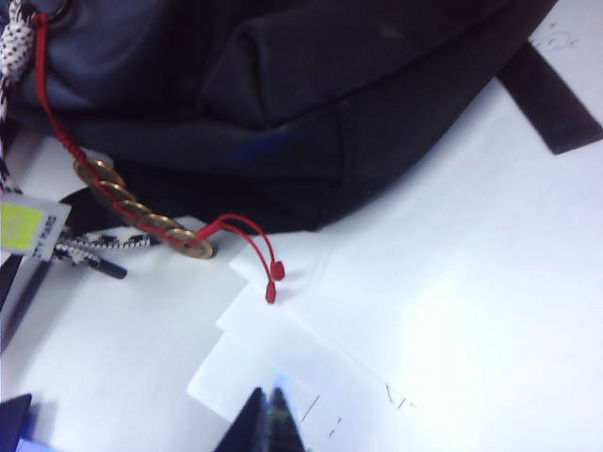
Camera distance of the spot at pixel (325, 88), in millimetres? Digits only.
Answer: 119
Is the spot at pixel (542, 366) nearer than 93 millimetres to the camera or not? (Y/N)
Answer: N
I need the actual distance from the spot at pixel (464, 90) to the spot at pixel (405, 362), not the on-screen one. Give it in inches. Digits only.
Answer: 4.4
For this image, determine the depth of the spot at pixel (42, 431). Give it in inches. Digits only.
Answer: 7.1
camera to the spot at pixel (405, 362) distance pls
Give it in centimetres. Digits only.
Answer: 17.4
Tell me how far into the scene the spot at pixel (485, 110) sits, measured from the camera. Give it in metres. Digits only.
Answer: 0.250
